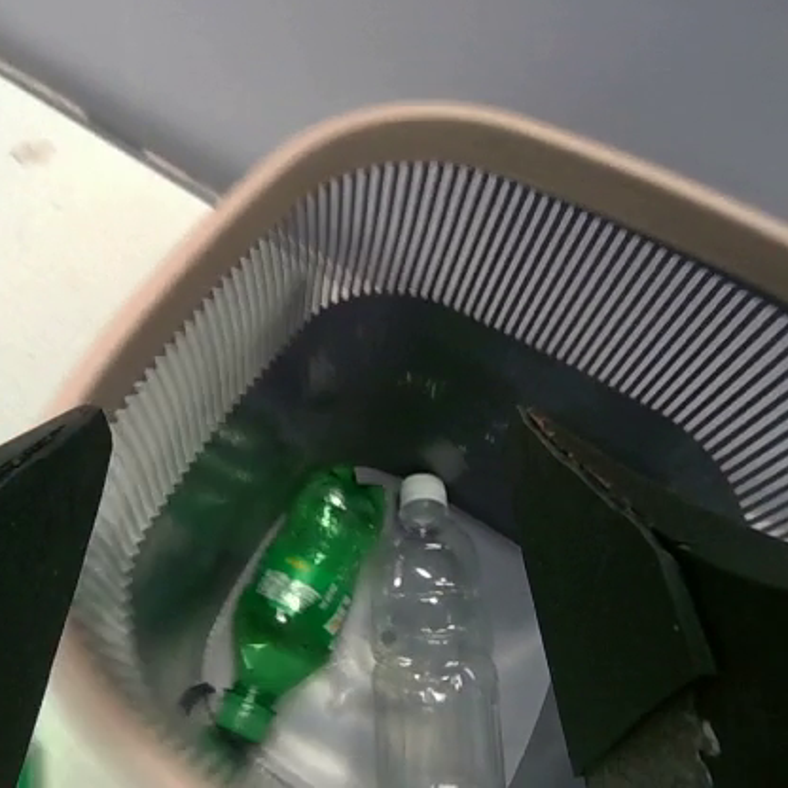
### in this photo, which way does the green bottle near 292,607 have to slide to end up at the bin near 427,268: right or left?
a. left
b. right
b

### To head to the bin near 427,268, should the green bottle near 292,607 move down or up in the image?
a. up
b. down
a

